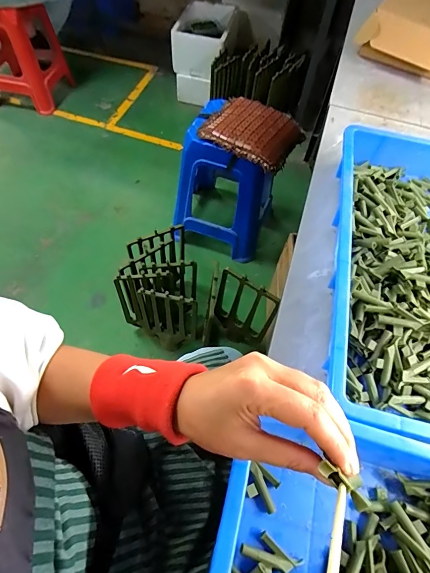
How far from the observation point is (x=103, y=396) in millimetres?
286

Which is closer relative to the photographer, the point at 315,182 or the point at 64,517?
the point at 64,517

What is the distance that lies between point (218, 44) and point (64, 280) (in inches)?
56.09

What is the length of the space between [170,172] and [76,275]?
66.4cm

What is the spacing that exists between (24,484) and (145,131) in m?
1.914

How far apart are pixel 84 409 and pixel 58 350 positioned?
2.72 inches

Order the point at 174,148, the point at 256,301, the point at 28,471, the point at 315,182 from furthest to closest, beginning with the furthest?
1. the point at 174,148
2. the point at 256,301
3. the point at 315,182
4. the point at 28,471

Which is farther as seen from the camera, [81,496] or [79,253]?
[79,253]

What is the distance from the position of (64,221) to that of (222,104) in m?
0.819

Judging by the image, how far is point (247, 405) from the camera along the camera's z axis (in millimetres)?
222

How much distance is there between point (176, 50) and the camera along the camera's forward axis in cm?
173.5

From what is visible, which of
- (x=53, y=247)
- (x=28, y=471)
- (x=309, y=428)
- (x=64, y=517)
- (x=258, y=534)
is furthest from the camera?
(x=53, y=247)

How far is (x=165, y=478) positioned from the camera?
1.686 ft

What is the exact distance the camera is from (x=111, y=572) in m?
0.359

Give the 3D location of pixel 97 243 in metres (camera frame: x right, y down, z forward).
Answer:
(-0.540, -0.195, 1.532)

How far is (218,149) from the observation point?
111.2cm

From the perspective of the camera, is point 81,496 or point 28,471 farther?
point 81,496

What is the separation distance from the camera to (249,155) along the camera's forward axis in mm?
1087

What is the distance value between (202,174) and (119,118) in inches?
28.48

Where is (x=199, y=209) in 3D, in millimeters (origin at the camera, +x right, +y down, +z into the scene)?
(-81, -371, 1634)

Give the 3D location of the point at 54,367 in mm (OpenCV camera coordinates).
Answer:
(-159, 80, 328)

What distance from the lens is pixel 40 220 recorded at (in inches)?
56.47

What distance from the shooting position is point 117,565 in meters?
0.368
